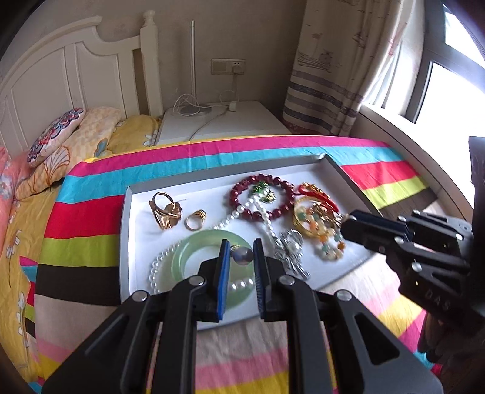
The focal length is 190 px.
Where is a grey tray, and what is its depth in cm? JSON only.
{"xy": [123, 242], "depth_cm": 15.1}
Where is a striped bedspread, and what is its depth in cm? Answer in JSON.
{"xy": [91, 218], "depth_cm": 19.4}
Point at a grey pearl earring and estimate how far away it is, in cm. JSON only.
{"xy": [242, 256], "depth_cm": 11.8}
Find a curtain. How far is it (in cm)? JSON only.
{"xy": [330, 70], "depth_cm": 56.1}
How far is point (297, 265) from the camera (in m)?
0.169
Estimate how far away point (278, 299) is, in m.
0.072
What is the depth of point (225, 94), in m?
0.879
